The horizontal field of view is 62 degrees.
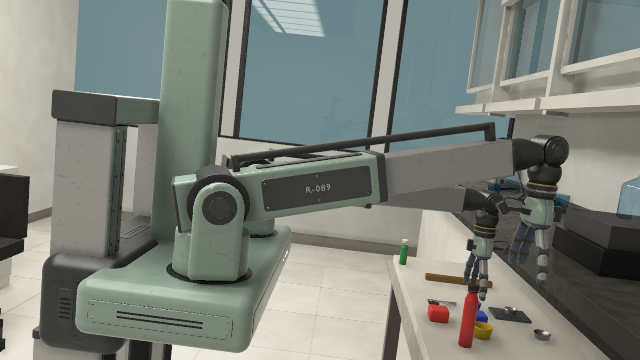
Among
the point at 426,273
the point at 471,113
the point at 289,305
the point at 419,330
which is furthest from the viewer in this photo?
the point at 471,113

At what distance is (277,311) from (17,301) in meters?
1.624

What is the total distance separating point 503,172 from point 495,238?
3.844 ft

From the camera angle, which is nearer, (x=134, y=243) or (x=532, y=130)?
(x=134, y=243)

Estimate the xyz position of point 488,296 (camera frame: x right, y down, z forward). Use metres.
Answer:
(0.529, 0.366, 1.657)

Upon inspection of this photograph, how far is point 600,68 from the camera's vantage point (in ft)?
7.389

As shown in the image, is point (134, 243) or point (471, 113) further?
point (471, 113)

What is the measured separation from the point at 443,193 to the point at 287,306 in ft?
8.330

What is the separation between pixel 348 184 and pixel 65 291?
510 millimetres

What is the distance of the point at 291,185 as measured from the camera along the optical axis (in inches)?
35.56

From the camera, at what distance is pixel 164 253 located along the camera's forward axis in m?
1.004

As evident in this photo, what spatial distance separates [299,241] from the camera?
18.037 feet

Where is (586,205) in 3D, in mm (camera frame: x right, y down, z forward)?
(1295, 124, 2565)

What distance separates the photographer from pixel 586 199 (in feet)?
8.440

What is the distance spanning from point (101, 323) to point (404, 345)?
2.728 metres

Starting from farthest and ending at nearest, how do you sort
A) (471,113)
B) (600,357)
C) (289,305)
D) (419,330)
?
(471,113) > (289,305) > (600,357) > (419,330)

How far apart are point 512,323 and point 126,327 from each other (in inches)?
41.27

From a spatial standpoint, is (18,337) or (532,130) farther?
(532,130)

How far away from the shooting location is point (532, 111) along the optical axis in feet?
9.370

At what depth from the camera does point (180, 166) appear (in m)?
1.047

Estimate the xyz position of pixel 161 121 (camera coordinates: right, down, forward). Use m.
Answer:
(-0.312, -0.115, 1.041)

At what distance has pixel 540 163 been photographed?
106.2 centimetres

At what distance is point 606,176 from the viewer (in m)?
2.405
